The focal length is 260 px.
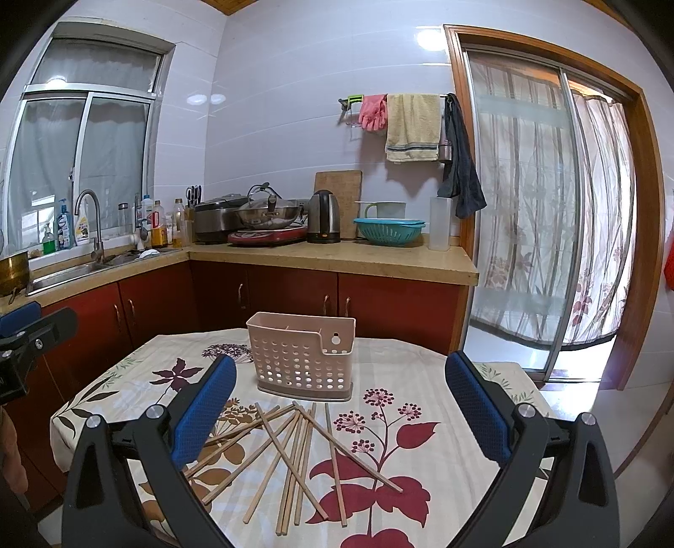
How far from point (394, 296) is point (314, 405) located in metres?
0.411

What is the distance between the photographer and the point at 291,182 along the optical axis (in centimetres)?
136.0

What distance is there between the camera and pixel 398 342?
0.690 meters

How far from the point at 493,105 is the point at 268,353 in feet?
5.381

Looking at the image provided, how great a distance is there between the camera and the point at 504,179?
1122 mm

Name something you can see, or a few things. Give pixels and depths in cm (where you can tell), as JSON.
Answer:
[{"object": "small table", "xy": [421, 362], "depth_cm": 55.5}, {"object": "sliding glass door", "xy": [547, 211]}]

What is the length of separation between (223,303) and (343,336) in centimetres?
73.8

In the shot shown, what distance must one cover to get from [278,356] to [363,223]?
0.728m

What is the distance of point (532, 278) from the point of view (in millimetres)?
1166

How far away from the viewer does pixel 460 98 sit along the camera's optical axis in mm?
897

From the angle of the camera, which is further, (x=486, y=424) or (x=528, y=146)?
(x=528, y=146)

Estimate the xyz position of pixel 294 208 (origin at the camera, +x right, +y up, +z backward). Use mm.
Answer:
(-200, 334, -1089)

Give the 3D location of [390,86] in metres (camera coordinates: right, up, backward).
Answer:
(0.258, 1.013, -1.022)

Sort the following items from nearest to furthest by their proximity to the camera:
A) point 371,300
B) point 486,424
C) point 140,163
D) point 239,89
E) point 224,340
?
point 486,424 < point 224,340 < point 371,300 < point 140,163 < point 239,89

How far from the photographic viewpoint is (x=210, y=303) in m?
1.041

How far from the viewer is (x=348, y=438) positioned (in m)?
0.350

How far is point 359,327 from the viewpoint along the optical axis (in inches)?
31.48
